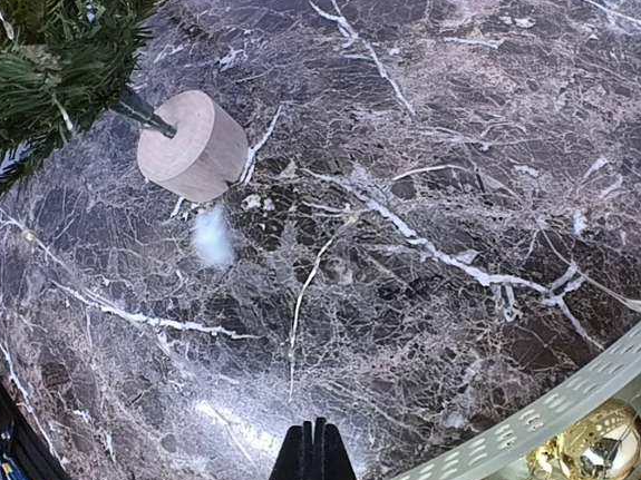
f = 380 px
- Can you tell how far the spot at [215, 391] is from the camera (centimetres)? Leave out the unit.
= 25.0
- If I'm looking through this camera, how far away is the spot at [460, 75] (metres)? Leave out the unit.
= 0.245
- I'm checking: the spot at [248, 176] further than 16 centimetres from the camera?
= yes
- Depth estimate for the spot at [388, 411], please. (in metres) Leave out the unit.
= 0.208
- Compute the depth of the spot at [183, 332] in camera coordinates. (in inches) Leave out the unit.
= 10.7
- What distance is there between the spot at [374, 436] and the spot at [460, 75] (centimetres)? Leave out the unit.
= 24.8
